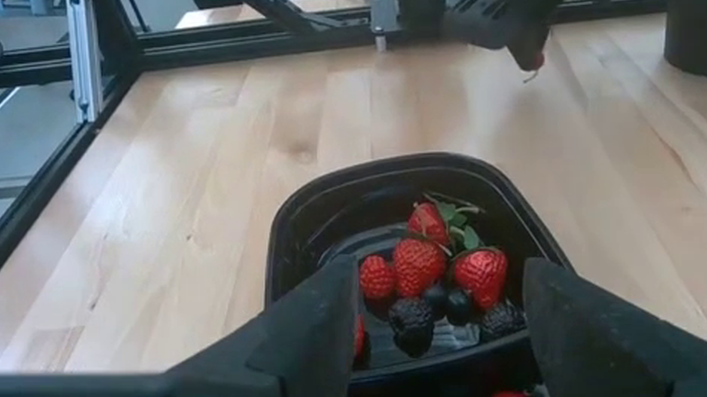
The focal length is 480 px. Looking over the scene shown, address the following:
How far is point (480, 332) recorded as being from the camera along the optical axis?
0.26 m

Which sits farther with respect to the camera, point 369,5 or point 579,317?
point 369,5

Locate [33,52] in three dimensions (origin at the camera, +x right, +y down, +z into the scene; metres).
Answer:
(-0.390, -0.178, 0.635)

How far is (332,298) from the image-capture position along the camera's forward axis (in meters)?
0.09

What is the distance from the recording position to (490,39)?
1.202ft

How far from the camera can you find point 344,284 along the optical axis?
99 mm

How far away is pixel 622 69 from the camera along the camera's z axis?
0.47 meters

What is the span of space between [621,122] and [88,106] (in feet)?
1.71

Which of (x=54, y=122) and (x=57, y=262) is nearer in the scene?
(x=57, y=262)

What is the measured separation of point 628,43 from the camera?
499mm

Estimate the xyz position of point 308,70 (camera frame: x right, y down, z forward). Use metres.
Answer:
(-0.048, -0.142, 0.555)

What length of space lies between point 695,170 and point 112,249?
44.2 cm

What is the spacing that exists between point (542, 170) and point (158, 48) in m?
0.48

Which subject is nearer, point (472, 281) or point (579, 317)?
point (579, 317)

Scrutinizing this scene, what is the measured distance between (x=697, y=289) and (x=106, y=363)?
0.35 metres

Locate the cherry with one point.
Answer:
[535,60]

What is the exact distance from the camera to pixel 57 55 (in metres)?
0.62

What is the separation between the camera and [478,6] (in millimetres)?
384
